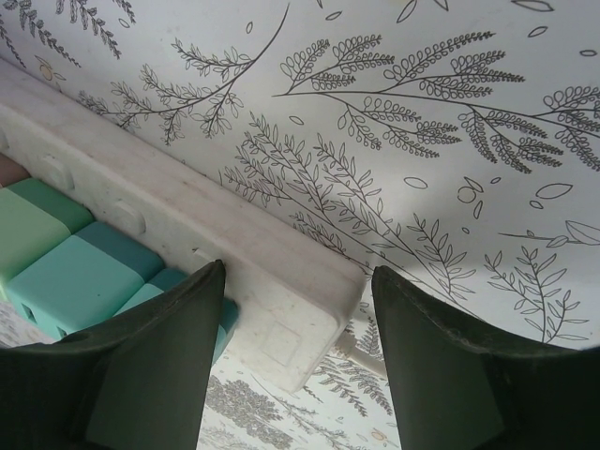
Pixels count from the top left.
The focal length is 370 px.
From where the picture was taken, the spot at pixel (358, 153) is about 12.9 cm away.
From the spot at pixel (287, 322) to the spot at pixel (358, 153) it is 7.2 cm.
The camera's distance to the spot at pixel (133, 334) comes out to 7.5 cm.
